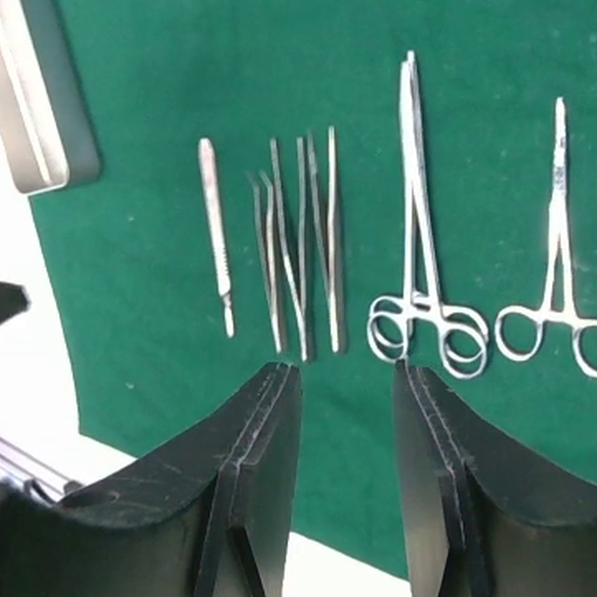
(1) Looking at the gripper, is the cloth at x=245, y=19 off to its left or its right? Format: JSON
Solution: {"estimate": "left"}
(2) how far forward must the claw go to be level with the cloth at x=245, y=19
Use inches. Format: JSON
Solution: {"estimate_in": 10.6}
